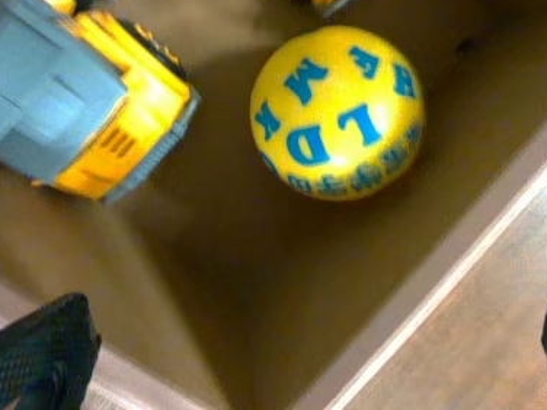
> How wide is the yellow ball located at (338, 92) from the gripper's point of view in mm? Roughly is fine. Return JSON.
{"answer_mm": 62}
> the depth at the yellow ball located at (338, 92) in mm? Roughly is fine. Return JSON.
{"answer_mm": 157}
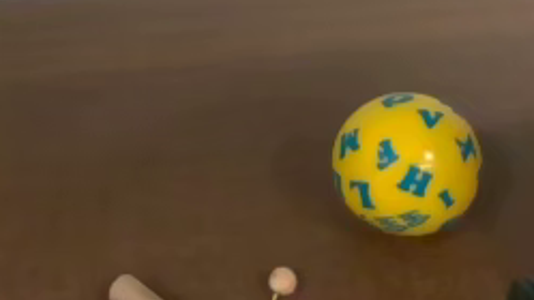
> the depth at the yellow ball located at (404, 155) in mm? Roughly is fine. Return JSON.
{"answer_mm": 314}
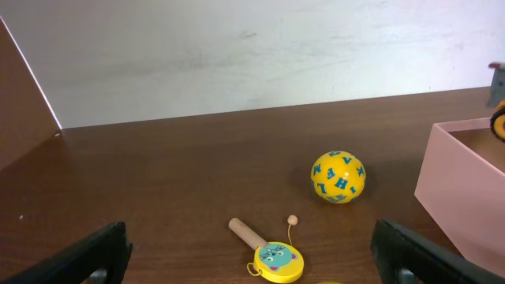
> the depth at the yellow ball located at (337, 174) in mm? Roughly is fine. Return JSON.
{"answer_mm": 314}
